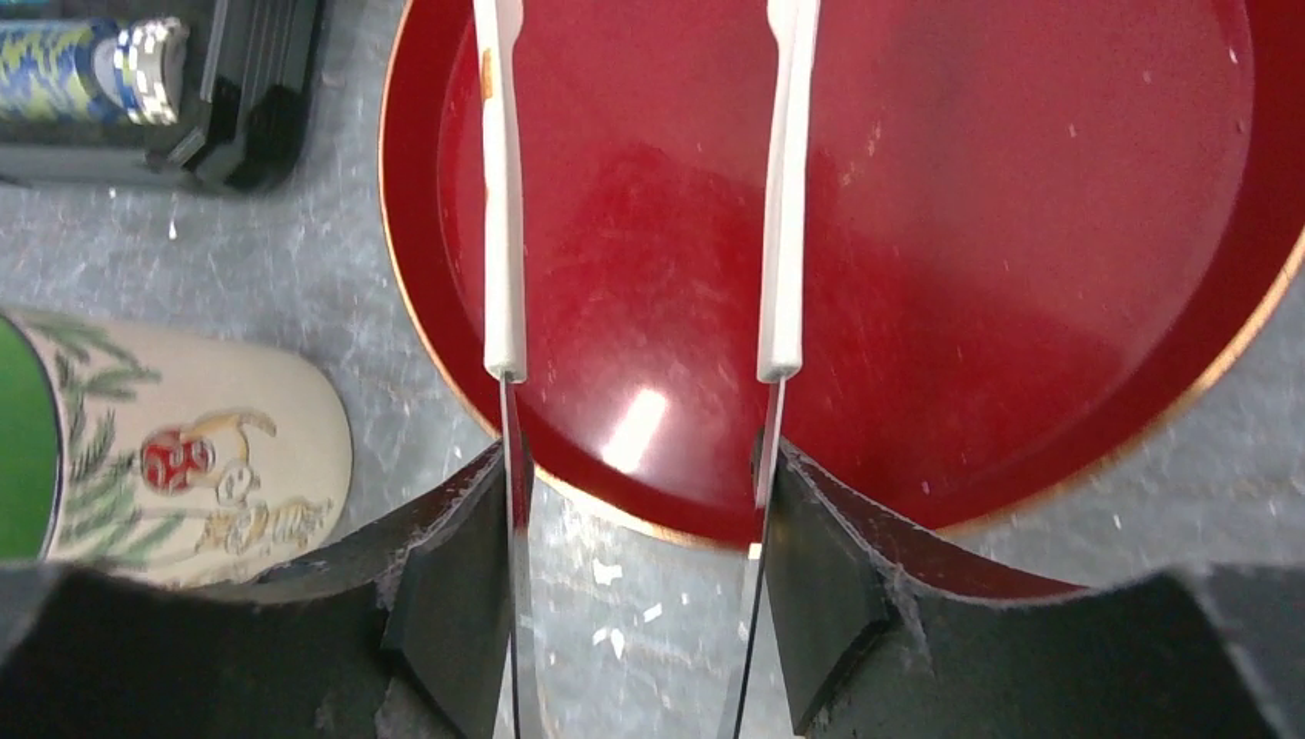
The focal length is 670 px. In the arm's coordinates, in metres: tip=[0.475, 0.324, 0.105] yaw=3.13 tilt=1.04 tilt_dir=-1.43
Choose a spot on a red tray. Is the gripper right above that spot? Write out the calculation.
Red tray: at (1058, 176)
Spot straight below the gripper: (708, 452)
Offset right in the image ≈ 0.115 m
Offset up in the image ≈ 0.086 m
Image right, in the arm's axes = (cos(yaw), sin(yaw)) = (cos(3.13), sin(3.13)) = (-1.000, 0.012)
Image up, in the arm's axes = (-sin(yaw), cos(yaw)) = (-0.012, -1.000)
Move = offset right · image right + offset up · image up = 0.115 · (-1.000, 0.012) + 0.086 · (-0.012, -1.000) = (-0.116, -0.085) m
New position = tip + move = (0.475, 0.324) + (-0.116, -0.085) = (0.359, 0.239) m
Distance to move = √((-0.116)² + (-0.085)²) = 0.144 m
Lined up (within 0.02 m)? 0.144 ≥ 0.02, so no
